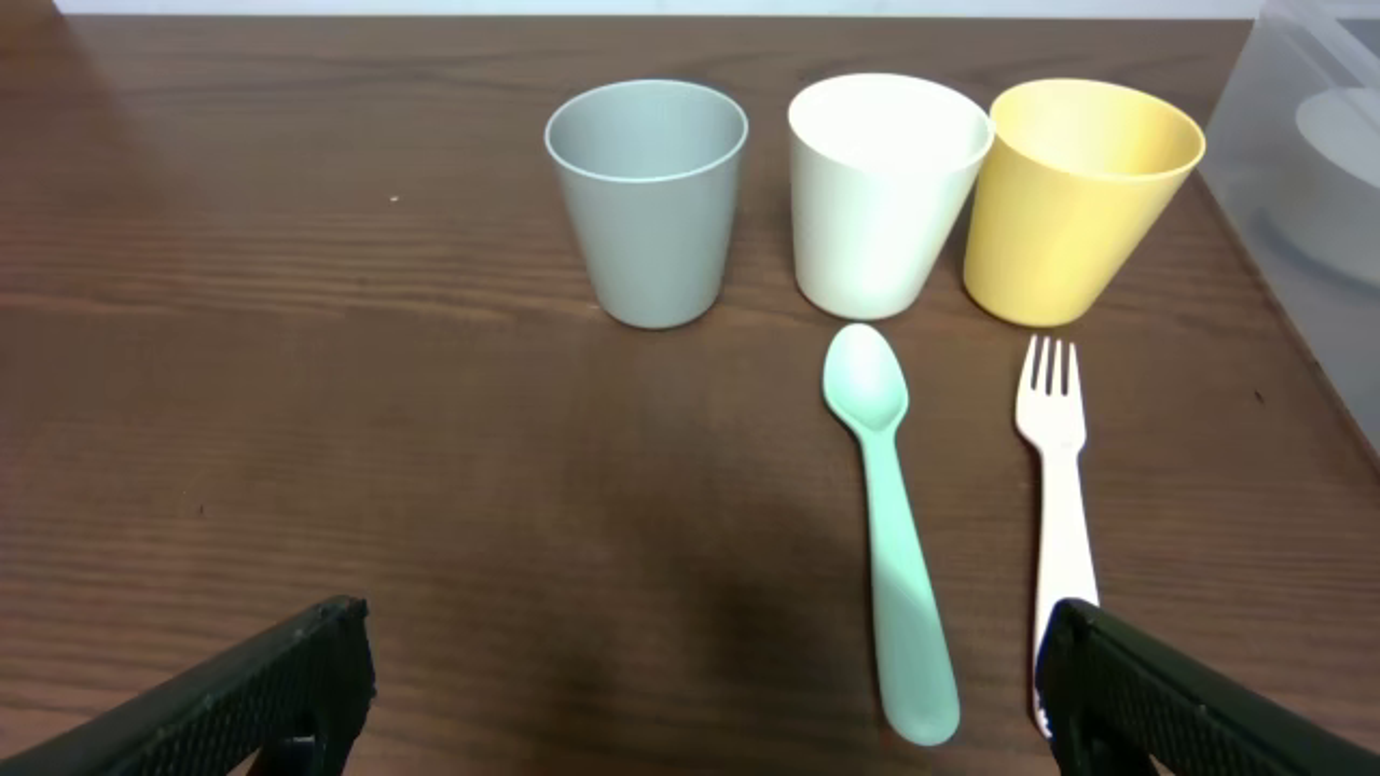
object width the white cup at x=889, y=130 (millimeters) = 66
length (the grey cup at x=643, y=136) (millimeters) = 101
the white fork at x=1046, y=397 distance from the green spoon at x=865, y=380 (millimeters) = 73
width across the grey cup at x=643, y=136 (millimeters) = 67
